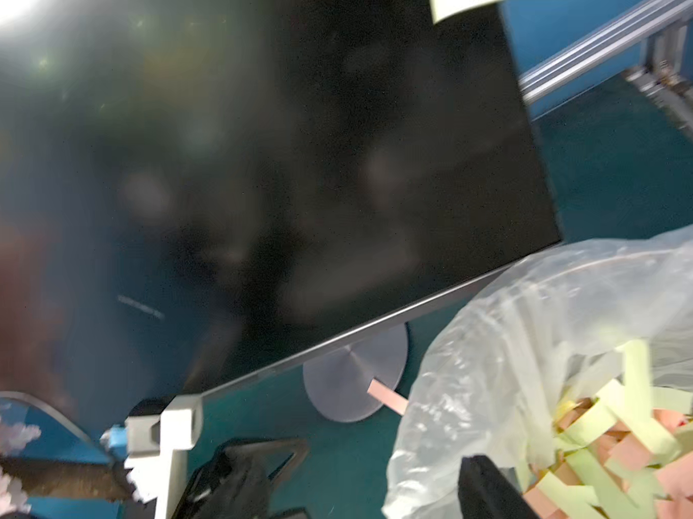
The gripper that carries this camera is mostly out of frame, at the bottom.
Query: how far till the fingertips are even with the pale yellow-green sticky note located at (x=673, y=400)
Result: The pale yellow-green sticky note located at (x=673, y=400): 14.0 cm.
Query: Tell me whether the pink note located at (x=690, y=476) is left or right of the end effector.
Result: Right, as far as I can tell.
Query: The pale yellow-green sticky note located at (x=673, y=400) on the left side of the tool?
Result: no
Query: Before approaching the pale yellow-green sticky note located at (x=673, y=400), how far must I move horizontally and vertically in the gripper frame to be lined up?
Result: The sideways and vertical offset from the gripper's axis to the pale yellow-green sticky note located at (x=673, y=400) is 24.4 cm right and 10.3 cm down.
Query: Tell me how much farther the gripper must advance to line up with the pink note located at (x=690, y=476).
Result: Looks like 10.2 cm.
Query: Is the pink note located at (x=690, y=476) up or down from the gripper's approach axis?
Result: To aim directly at the pink note located at (x=690, y=476), the end effector must shift, in its own frame, down.
